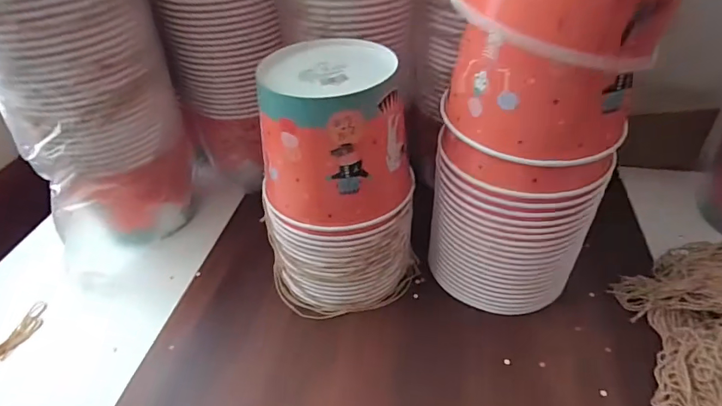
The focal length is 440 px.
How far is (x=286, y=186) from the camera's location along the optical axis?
424 mm

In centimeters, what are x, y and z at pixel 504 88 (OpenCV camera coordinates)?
(11.1, -8.8, 34.3)

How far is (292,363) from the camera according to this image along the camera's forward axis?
1.520 feet

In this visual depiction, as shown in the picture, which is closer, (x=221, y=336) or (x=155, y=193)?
(x=221, y=336)

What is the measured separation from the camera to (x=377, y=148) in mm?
399

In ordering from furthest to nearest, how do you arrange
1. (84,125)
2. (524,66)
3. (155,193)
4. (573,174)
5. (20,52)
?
(155,193) → (84,125) → (20,52) → (573,174) → (524,66)

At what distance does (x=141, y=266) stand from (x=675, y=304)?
649mm

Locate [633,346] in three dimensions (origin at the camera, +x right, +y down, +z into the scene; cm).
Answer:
(28.4, 15.0, 46.0)

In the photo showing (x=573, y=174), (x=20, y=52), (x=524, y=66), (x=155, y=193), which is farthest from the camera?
(x=155, y=193)

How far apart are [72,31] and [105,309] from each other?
346 millimetres

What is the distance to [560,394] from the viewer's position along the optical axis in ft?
1.386

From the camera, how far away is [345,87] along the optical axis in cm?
39.6

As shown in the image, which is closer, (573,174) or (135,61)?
(573,174)

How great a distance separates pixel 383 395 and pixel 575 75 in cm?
33.3

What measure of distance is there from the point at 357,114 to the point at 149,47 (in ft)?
0.967

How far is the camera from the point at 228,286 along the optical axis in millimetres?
542

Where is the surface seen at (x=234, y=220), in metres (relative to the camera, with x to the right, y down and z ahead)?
(-0.187, 0.026, 0.638)

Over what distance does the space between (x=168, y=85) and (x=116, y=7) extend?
4.33 inches

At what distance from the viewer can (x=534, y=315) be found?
0.495m

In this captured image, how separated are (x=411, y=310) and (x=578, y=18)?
33.7 cm

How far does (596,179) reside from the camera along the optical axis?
392 mm

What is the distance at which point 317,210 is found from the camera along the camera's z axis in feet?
1.390
